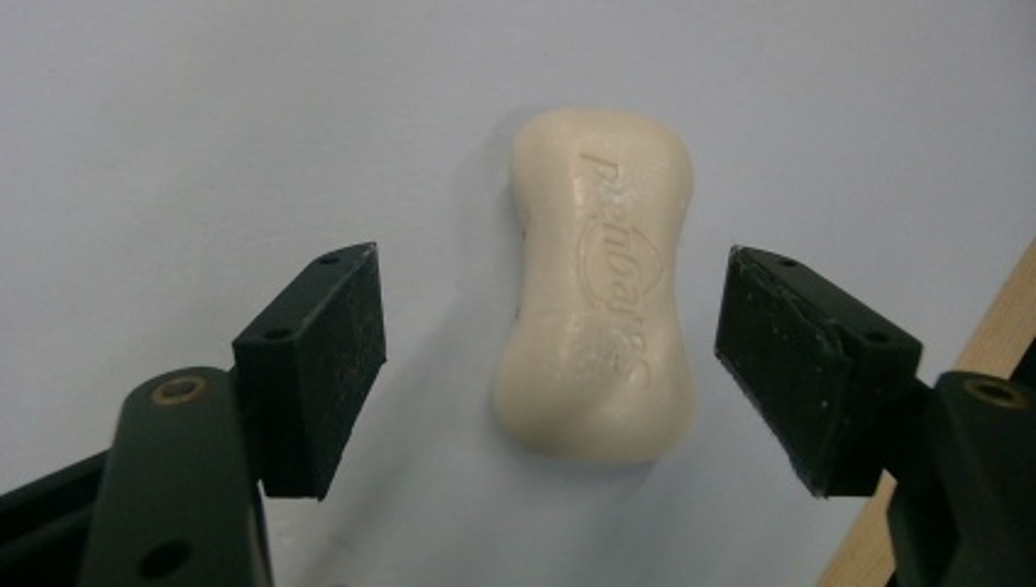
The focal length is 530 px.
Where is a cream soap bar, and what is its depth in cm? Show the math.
Location: (599, 287)
Edges: (591, 111), (591, 458)
Span in the image = 458 - 111 = 347 px
Physical span ≈ 9.0 cm
Distance from the camera = focal length * physical span / span in the image = 530 * 9.0 / 347 = 13.7 cm
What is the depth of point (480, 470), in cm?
14.6
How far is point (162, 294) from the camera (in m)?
0.14
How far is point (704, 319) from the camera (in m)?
0.16
